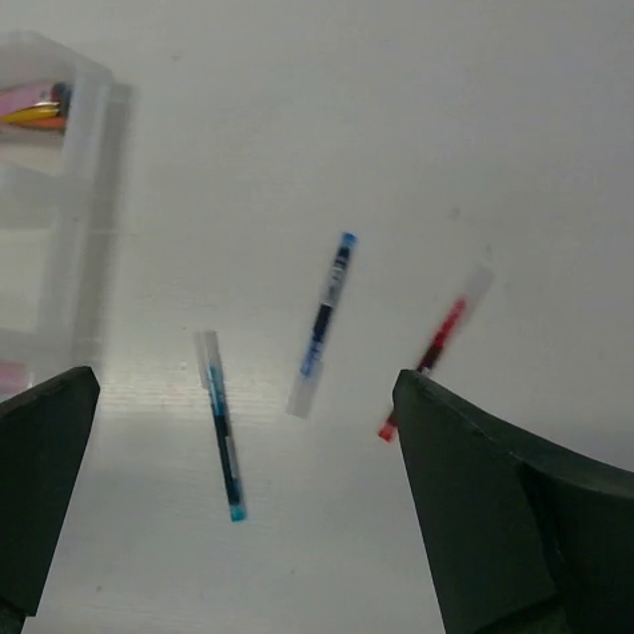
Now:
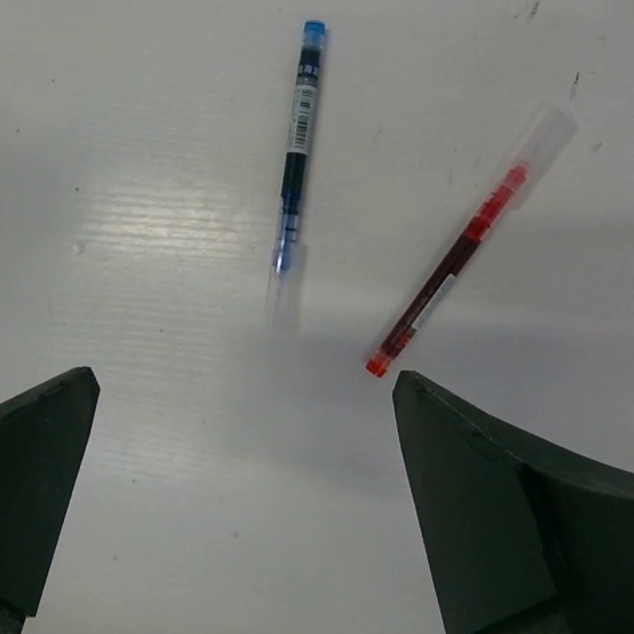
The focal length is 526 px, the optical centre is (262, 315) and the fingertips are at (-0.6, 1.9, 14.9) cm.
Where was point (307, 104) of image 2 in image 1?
[337, 278]
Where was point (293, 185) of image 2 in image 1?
[321, 324]
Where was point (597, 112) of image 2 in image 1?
[505, 266]
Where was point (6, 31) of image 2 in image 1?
[146, 241]
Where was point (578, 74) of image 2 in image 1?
[491, 245]
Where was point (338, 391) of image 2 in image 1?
[359, 456]
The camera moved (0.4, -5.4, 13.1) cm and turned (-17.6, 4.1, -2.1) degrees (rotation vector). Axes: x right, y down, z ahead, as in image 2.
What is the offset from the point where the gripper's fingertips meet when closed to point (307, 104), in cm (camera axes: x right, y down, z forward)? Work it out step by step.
Match in image 1: (337, 278)
Lens distortion: small
With the camera's turn undone = (337, 278) rotated by (17.6, -4.1, 2.1) degrees = (307, 110)
Shift in y = 110 - 104 = 6 px, too small to triangulate
Depth: about 23.6 cm
Right of the camera = (x - centre x) * depth / focal length = (307 - 262) * 23.6 / 526 = 2.0 cm
Down from the camera = (y - centre y) * depth / focal length = (104 - 315) * 23.6 / 526 = -9.5 cm
Offset = (right, down, depth) - fingertips = (2.0, -9.5, 23.6) - (-0.6, 1.9, 14.9) = (2.6, -11.4, 8.7) cm
Between the fingers? no
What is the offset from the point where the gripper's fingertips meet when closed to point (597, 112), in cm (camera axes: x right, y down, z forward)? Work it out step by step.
Match in image 1: (505, 266)
Lens distortion: small
With the camera's turn undone = (505, 266) rotated by (17.6, -4.1, 2.1) degrees = (482, 106)
Shift in x = 482 - 597 = -115 px
Pixels from centre = 482 - 262 = 220 px
Depth = (focal length * move right - pixels from centre * move ahead) / shift = (526 * 0.4 - 220 * 13.1) / (-115) = (210.4 - 2882) / (-115) = -2671.6 / (-115) = 23.2 cm
Right of the camera: about 15.0 cm
Down from the camera: about -9.1 cm
Offset = (right, down, depth) - fingertips = (15.0, -9.1, 23.2) - (-0.6, 1.9, 14.9) = (15.6, -11.0, 8.3) cm
Between the fingers? no
